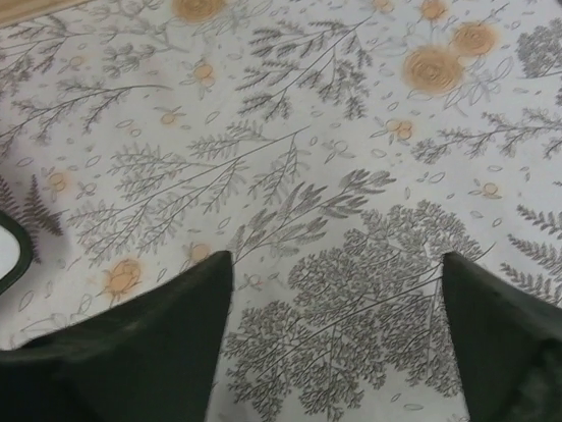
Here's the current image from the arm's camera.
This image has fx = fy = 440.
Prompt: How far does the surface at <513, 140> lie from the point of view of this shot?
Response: 25.8 centimetres.

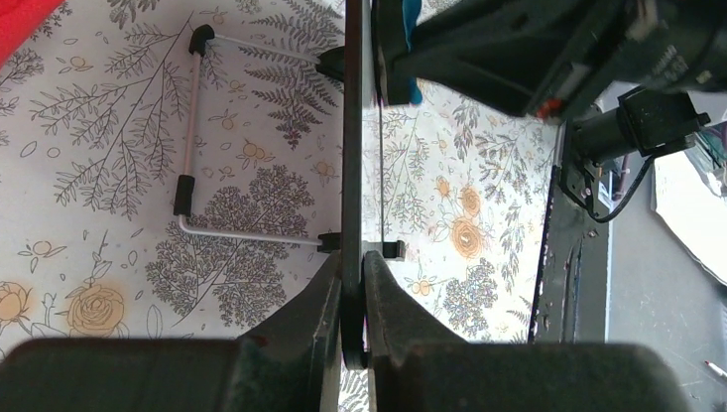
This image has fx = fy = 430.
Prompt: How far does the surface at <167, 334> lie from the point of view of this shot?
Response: 24.8 centimetres.

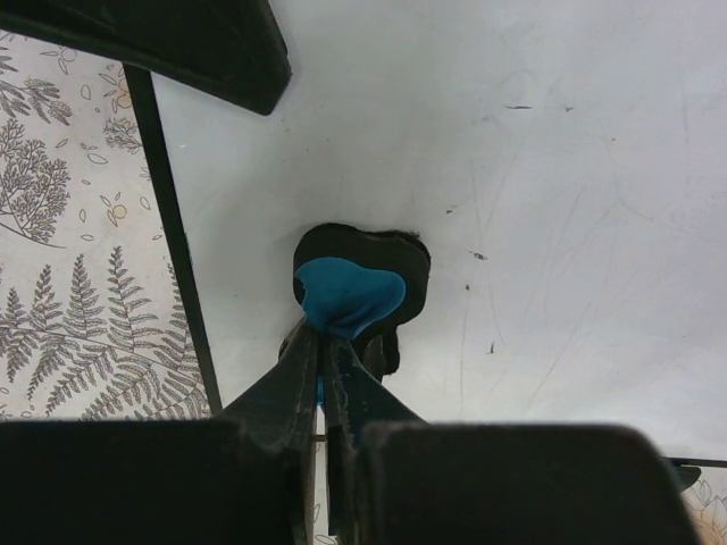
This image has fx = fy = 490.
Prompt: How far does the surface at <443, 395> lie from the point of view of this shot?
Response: 21.3 centimetres.

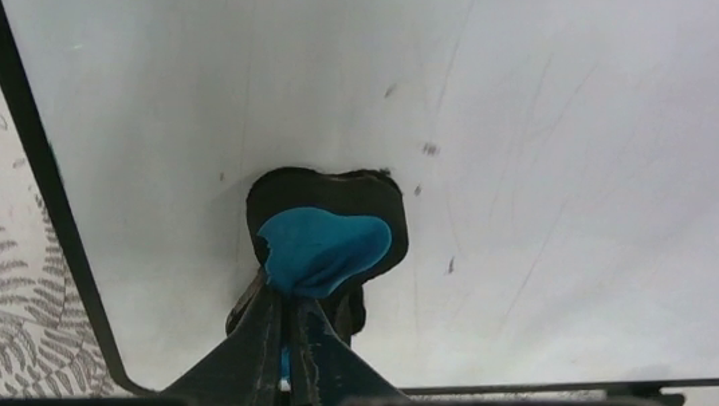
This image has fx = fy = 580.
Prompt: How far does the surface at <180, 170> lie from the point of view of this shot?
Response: 13.4 centimetres.

